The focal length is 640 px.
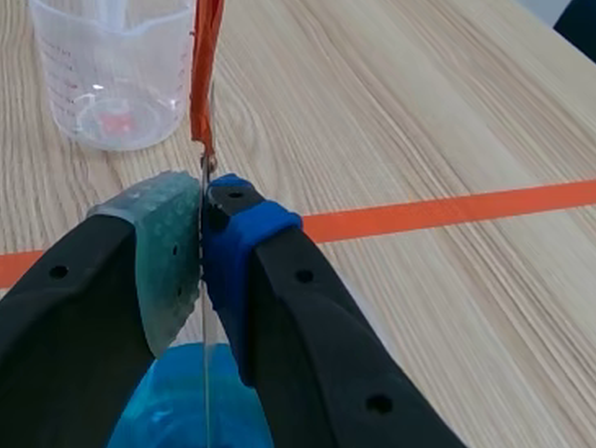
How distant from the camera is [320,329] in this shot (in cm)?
7.6

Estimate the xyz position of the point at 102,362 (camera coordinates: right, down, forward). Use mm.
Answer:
(-28, 20, 90)

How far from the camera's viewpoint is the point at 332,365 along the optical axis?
0.233 feet

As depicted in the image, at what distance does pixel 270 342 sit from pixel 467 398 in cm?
21.8

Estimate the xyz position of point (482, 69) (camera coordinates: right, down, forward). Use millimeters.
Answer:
(142, -119, 493)

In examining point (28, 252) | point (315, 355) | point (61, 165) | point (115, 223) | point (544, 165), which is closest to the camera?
point (315, 355)

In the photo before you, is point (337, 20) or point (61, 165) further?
point (337, 20)

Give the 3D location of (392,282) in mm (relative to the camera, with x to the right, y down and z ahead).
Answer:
(47, 29, 325)

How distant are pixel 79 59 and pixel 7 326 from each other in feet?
0.817

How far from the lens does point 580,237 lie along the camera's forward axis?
1.228 feet

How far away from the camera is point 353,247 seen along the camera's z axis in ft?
1.105

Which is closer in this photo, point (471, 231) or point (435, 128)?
point (471, 231)

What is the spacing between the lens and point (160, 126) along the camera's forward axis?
0.352 meters

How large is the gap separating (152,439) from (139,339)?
0.137 m

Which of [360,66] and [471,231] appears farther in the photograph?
[360,66]

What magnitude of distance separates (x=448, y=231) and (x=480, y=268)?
0.092 feet

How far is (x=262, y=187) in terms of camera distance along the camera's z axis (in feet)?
1.171

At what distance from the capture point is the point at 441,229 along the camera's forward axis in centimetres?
35.8

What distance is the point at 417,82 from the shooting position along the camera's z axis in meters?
0.463

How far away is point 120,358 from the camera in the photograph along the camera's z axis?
0.097 m

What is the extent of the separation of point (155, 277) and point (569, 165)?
0.377m

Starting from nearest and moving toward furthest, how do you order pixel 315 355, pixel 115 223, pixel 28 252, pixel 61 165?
pixel 315 355, pixel 115 223, pixel 28 252, pixel 61 165

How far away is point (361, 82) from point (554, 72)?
0.170 meters
